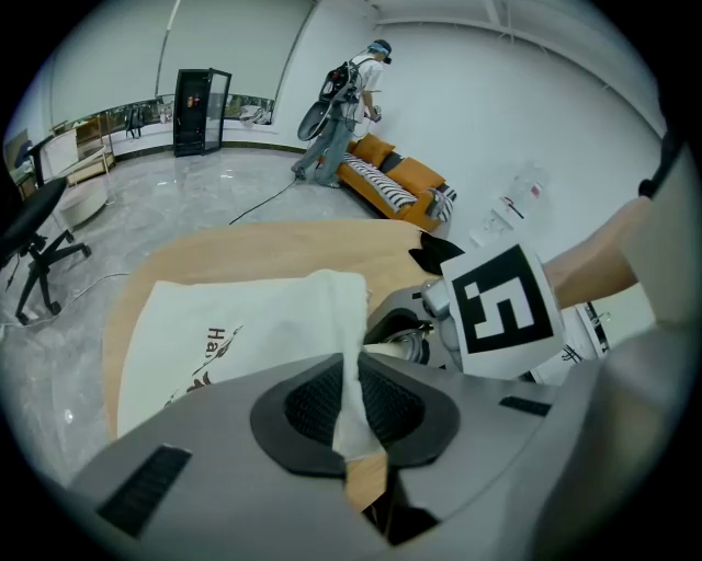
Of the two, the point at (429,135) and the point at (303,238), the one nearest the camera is the point at (303,238).
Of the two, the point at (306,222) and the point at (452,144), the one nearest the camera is the point at (306,222).
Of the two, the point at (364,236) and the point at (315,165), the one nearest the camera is the point at (364,236).
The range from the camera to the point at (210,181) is 1.077 m.
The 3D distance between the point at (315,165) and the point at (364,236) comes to 2.212 m.
